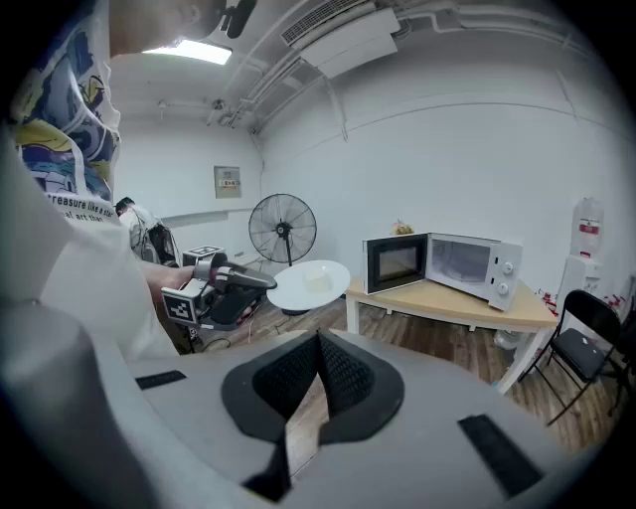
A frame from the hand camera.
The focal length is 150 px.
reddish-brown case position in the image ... No reddish-brown case visible.
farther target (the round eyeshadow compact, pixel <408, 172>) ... Round eyeshadow compact not visible.
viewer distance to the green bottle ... Not in frame.
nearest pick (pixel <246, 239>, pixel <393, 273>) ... Pixel <393, 273>.
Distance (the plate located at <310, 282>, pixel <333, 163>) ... 70.8in.
